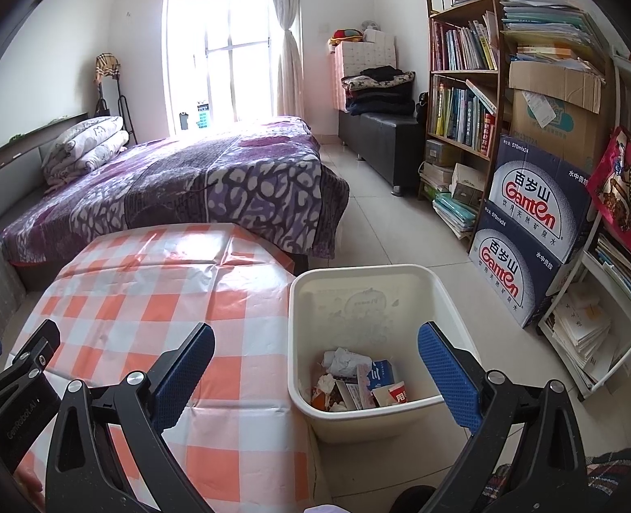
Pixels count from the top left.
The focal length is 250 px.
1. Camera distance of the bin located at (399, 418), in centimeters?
23.8 cm
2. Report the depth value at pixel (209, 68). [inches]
72.2 in
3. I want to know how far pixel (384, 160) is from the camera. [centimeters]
124.1 cm
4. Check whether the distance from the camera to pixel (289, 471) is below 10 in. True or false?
True
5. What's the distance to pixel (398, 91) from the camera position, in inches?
56.9 in
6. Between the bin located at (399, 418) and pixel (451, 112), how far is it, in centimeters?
109.4 cm
